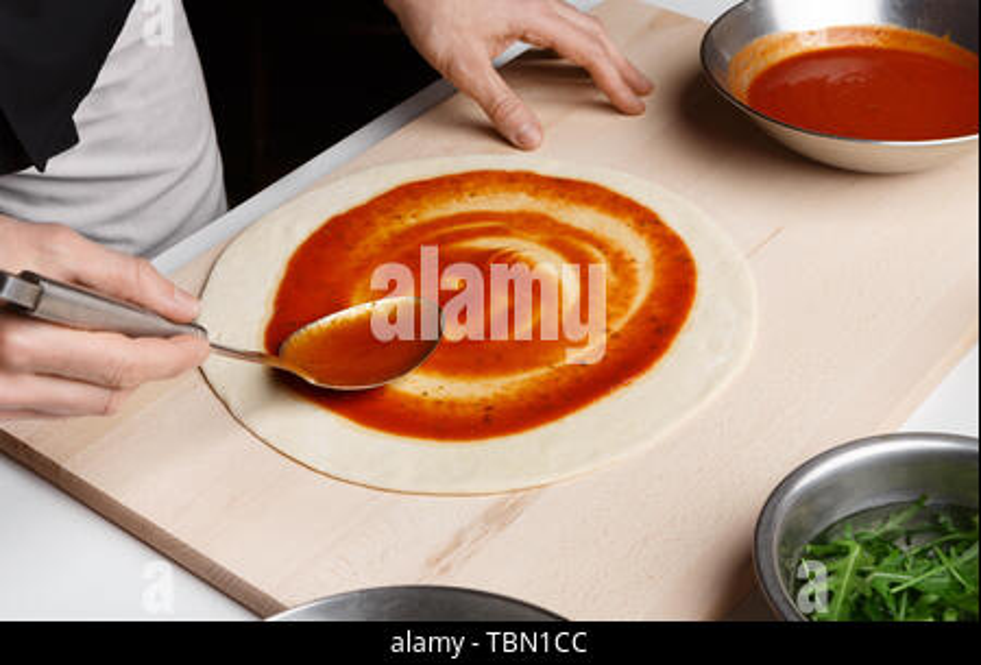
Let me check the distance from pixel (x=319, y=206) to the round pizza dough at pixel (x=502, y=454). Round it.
That's roughly 10 in.
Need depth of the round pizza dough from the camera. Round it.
Estimated at 38 in.
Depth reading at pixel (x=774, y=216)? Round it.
Roughly 43 in.
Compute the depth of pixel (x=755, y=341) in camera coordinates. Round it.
40 in, roughly.
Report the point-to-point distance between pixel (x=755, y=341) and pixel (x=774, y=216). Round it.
Just about 5 in.
